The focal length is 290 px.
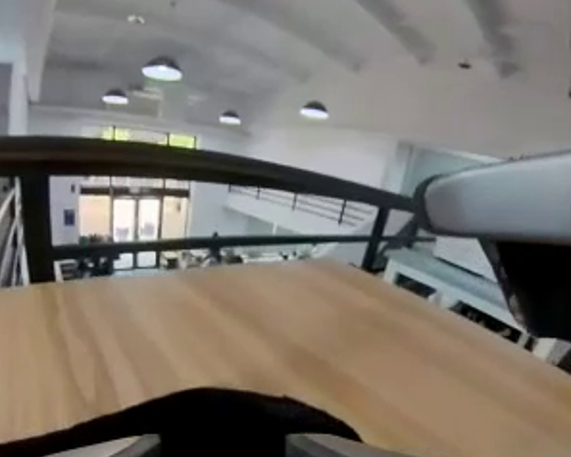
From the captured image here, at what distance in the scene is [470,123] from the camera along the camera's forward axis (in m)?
5.11

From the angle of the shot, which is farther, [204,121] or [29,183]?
[204,121]

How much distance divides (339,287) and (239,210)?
662.7 centimetres

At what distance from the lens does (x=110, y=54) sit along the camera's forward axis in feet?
15.28

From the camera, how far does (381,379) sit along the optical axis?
1.216ft

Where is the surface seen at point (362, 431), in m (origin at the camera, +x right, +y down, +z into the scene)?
(0.092, 0.210, 0.266)

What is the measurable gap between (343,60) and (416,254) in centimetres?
522.5

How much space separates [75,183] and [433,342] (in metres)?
6.79

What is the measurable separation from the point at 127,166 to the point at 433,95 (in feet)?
20.39

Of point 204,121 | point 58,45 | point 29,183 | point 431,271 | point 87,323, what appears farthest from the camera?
point 204,121

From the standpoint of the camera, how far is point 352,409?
11.71 inches

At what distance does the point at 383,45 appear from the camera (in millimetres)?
4983

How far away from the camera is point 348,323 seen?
52.7cm

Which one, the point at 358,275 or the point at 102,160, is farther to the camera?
the point at 358,275

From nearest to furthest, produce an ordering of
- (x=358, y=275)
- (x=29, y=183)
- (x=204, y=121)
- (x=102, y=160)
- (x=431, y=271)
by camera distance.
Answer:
(x=29, y=183) < (x=102, y=160) < (x=358, y=275) < (x=431, y=271) < (x=204, y=121)

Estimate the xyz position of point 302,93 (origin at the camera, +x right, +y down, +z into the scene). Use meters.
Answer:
(0.428, -2.940, 6.379)

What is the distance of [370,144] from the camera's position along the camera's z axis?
6278mm

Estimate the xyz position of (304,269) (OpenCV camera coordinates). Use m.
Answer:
(0.054, 0.111, 0.797)

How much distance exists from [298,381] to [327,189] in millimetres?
827

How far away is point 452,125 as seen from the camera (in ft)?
17.44

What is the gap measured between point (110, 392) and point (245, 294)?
0.34m

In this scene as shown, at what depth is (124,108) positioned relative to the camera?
220.77 inches

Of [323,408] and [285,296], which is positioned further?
[285,296]
